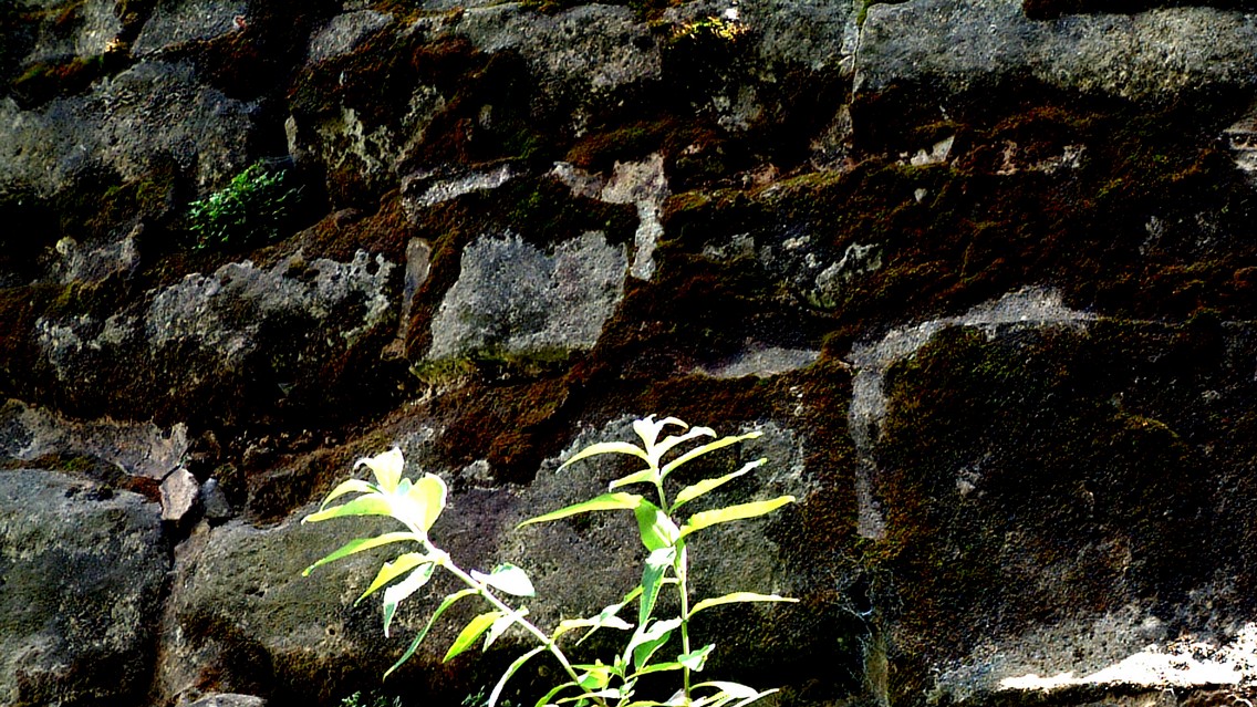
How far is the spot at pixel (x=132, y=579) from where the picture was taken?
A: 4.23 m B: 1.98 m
B
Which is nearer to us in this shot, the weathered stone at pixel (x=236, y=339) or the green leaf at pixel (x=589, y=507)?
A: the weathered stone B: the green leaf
B
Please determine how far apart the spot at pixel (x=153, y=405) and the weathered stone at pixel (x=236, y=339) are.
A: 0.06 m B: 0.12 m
B
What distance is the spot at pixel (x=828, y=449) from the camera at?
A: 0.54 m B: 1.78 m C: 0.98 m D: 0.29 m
B
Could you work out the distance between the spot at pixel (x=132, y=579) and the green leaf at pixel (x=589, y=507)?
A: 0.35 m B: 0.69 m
B
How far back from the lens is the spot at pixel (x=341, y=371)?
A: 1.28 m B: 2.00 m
B
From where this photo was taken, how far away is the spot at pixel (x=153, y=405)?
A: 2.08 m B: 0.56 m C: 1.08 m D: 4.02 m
A
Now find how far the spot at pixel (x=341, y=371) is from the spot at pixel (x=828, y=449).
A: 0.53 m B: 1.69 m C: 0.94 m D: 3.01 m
A
